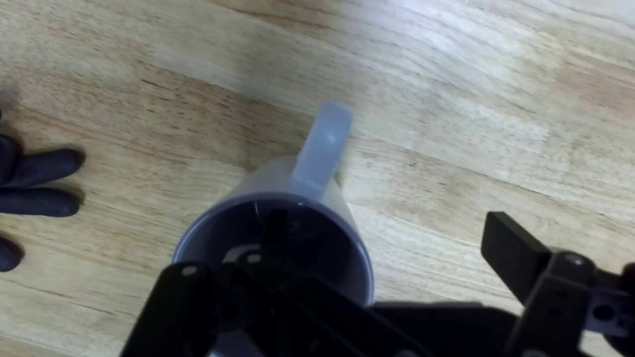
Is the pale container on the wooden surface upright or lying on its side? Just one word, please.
Upright

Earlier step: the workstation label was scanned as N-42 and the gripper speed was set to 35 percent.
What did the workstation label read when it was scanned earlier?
The workstation label read N-42.

What's the z-distance of the cup at 323,144 from the camera (m)? Use a full sentence.
The distance from the camera to the cup at 323,144 is 0.163 metres.

Determine the additional camera distance of the surface at 421,133 over the surface at 528,330. Measure in m. Use a full sentence.
The front-to-back separation from the surface at 528,330 back to the surface at 421,133 is 0.184 metres.

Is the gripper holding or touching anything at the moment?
One of its black fingers is over the mouth of the mug, but it isn't clear that it is gripping it.

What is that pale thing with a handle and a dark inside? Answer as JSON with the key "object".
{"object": "mug"}

